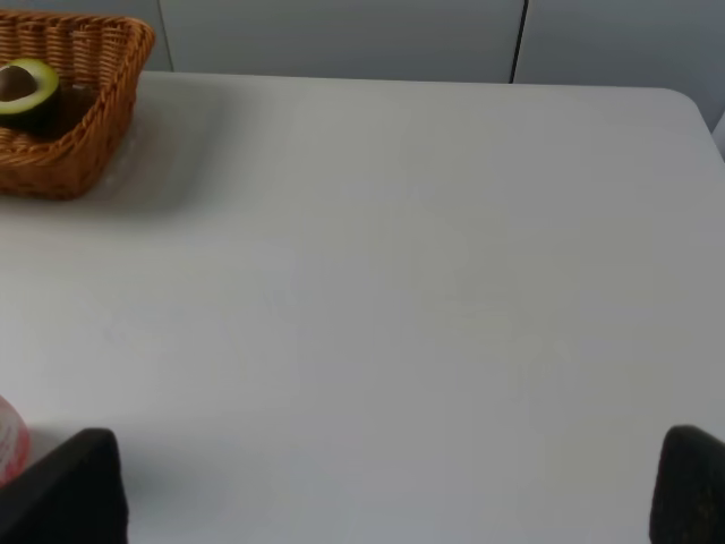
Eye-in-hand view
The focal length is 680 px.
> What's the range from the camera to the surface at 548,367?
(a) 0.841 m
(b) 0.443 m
b
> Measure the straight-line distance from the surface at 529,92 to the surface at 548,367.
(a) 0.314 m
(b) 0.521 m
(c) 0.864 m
a
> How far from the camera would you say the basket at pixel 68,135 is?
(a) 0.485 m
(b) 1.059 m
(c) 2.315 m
a
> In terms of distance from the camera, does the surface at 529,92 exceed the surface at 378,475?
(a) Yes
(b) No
a
